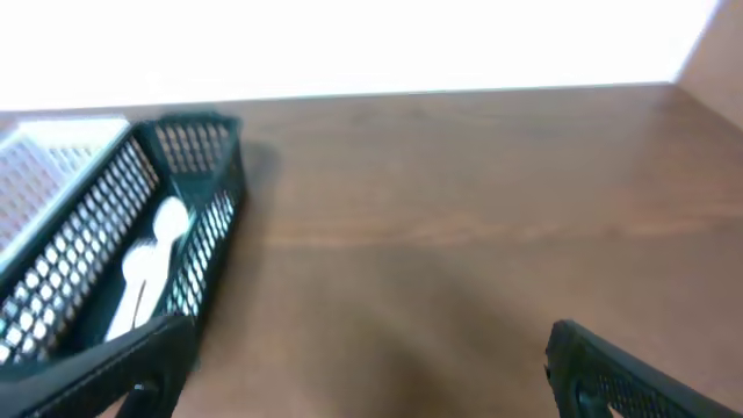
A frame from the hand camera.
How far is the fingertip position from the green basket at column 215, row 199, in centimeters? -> about 29.6 cm
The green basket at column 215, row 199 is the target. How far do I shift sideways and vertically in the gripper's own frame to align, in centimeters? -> left: 14.4 cm and down: 6.8 cm
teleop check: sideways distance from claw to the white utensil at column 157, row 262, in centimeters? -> left: 20.9 cm
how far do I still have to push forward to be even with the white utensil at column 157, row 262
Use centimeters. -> about 24.0 cm
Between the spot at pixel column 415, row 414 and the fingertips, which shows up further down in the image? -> the spot at pixel column 415, row 414
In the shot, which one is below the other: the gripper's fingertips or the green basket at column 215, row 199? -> the gripper's fingertips
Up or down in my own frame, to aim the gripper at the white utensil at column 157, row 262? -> down
